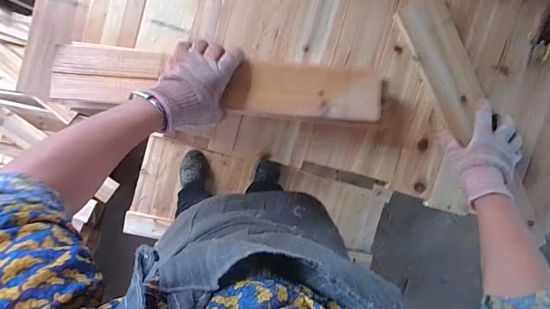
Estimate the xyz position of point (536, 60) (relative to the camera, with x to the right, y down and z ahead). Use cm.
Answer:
(47.4, -17.0, 60.9)

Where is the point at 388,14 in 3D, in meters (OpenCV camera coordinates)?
(0.198, -0.242, 0.583)

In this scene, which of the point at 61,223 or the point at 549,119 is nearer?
the point at 61,223

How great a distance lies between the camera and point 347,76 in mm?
524

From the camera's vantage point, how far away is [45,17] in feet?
1.75

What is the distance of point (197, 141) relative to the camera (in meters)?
0.61

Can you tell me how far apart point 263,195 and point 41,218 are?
1.872 ft

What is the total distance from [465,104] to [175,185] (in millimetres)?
1095

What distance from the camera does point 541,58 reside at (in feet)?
2.00

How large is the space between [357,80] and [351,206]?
964 millimetres

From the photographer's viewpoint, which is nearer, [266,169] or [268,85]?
[268,85]

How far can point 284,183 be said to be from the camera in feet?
4.46

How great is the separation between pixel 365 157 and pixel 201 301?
42.7 centimetres

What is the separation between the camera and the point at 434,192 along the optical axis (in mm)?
608

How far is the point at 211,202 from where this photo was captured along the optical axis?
0.76 meters

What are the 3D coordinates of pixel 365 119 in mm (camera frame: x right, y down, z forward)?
(140, -54, 523)

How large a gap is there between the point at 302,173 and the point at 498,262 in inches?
37.49

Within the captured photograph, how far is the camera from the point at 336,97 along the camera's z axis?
0.52 meters

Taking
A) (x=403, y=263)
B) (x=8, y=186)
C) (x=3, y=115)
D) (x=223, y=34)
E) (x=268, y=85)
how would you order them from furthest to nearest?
(x=403, y=263) → (x=3, y=115) → (x=223, y=34) → (x=268, y=85) → (x=8, y=186)

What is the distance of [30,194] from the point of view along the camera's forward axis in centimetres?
29.9

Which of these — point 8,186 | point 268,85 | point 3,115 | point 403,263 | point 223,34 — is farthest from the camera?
point 403,263

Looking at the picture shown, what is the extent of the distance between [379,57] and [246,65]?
0.783ft

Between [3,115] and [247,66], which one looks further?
[3,115]
